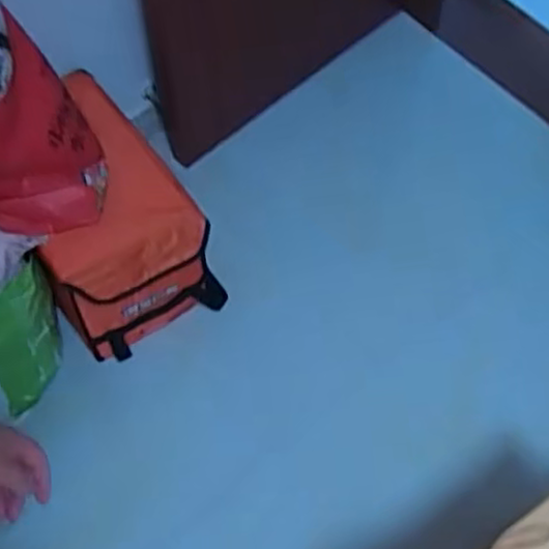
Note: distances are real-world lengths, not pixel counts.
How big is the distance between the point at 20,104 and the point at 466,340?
1.035m

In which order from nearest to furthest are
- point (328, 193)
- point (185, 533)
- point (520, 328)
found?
point (185, 533)
point (520, 328)
point (328, 193)

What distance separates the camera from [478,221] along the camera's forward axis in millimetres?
1774

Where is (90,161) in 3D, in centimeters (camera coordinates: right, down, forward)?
(-29.4, -17.8, 125.0)

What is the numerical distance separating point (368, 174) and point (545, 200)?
0.424m

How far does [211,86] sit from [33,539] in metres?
1.064

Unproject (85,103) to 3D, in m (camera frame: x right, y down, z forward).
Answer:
(-0.360, -0.322, 1.507)

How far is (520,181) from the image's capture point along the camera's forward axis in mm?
1802

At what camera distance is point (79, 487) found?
4.818ft

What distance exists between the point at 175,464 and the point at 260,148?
780 millimetres

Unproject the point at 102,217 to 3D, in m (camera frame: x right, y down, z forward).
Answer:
(-0.293, -0.094, 1.314)

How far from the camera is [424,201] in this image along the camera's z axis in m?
1.804

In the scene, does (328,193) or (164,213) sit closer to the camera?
(164,213)

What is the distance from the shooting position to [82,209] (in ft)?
4.215

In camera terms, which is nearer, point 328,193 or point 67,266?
point 67,266

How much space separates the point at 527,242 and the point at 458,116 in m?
0.371

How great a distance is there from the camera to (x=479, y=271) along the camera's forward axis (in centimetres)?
172.8

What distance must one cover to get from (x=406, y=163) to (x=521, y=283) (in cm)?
40.6

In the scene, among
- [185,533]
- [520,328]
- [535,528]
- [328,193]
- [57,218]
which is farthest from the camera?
[328,193]

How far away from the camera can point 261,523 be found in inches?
57.94

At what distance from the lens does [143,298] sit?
139.6 centimetres

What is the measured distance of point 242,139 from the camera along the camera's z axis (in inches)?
71.99
